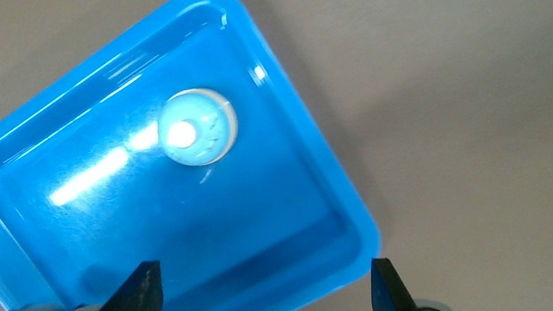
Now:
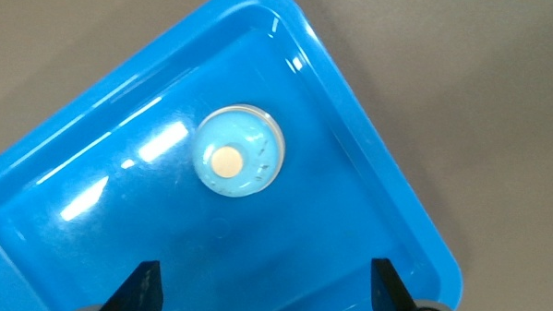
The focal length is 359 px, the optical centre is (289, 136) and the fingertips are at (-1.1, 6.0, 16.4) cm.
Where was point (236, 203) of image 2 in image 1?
[196, 173]
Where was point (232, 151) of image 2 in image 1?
[187, 126]
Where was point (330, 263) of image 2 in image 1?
[276, 224]
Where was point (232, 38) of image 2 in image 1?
[192, 31]
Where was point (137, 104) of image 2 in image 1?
[112, 86]
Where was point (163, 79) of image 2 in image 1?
[135, 64]
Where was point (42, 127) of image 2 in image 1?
[30, 103]
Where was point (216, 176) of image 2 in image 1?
[174, 147]
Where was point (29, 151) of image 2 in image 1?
[18, 124]
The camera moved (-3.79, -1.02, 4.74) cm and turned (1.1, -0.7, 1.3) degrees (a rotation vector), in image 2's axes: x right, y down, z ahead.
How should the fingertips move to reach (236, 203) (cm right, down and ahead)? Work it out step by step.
In image 1: (196, 173)
Lens distortion: small
With the camera's turn undone = (196, 173) rotated by (-1.1, 0.7, -1.3) degrees = (201, 182)
Disparity in x = 201 - 236 = -35 px
Pixels from centre = 201 - 289 = -88 px
Depth = (focal length * move right - pixels from centre * move ahead) / disparity = (359 * (-3.79) - (-88) * 4.74) / (-35) = (-1360.61 - (-417.12)) / (-35) = -943.49 / (-35) = 27.0 cm
Right of the camera = (x - centre x) * depth / focal length = (236 - 289) * 27.0 / 359 = -4.0 cm
Down from the camera = (y - centre y) * depth / focal length = (203 - 136) * 27.0 / 359 = 5.0 cm
Offset = (right, down, depth) - fingertips = (-4.0, 5.0, 27.0) - (-1.1, 6.0, 16.4) = (-2.9, -1.0, 10.6) cm
Would the fingertips close on that exact spot? no
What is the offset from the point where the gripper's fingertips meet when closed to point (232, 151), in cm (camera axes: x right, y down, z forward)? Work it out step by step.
In image 1: (187, 126)
Lens distortion: small
With the camera's turn undone = (187, 126) rotated by (-1.1, 0.7, -1.3) degrees = (192, 135)
Disparity in x = 192 - 232 = -40 px
Pixels from centre = 192 - 289 = -97 px
Depth = (focal length * move right - pixels from centre * move ahead) / disparity = (359 * (-3.79) - (-97) * 4.74) / (-40) = (-1360.61 - (-459.78)) / (-40) = -900.83 / (-40) = 22.5 cm
Right of the camera = (x - centre x) * depth / focal length = (232 - 289) * 22.5 / 359 = -3.6 cm
Down from the camera = (y - centre y) * depth / focal length = (151 - 136) * 22.5 / 359 = 0.9 cm
Offset = (right, down, depth) - fingertips = (-3.6, 0.9, 22.5) - (-1.1, 6.0, 16.4) = (-2.5, -5.1, 6.1) cm
Would the fingertips close on that exact spot? no
